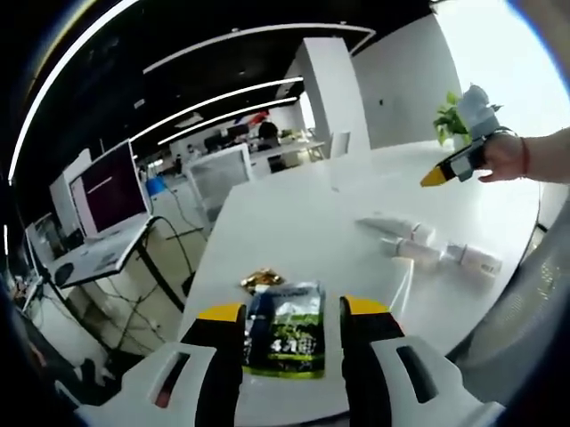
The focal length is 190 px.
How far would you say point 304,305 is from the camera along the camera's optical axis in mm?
250

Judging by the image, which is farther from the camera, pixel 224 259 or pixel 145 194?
pixel 145 194

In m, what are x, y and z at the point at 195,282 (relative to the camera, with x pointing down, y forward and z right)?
(0.149, 0.357, -0.202)

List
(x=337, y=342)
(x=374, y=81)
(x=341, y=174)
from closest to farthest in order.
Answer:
(x=337, y=342)
(x=341, y=174)
(x=374, y=81)

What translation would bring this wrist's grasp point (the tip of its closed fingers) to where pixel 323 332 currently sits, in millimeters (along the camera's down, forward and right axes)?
(100, 80, 47)

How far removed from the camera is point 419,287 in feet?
0.695

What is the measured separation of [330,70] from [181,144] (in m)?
4.270

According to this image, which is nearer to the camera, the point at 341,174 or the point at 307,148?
the point at 341,174

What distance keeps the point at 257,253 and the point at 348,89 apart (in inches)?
127.73

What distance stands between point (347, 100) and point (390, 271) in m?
3.196

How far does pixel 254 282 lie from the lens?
0.322 meters

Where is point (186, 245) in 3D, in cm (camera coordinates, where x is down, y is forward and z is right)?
(44.1, 230.8, -139.7)

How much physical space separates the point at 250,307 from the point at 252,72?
15.683 feet

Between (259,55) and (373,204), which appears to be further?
(259,55)

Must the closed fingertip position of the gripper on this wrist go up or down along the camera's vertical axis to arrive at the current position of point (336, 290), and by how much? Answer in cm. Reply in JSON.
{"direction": "down", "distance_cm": 6.6}

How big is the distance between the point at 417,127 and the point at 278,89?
4.054m

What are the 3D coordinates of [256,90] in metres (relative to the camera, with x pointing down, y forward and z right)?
(-3.531, 4.526, -0.925)

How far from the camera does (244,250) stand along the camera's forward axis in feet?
1.435

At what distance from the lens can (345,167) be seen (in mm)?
914

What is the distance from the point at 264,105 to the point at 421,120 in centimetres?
421.2

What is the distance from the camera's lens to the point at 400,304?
0.658 ft

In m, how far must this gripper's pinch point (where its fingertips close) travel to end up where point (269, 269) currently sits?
0.235

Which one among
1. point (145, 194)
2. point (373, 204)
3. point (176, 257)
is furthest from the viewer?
point (145, 194)

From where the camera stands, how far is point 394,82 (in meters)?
2.307

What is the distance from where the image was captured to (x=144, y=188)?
2264 millimetres

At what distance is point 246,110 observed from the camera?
476.9 centimetres

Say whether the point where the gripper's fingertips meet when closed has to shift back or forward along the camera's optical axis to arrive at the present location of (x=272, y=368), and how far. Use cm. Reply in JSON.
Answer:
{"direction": "forward", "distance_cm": 4.4}
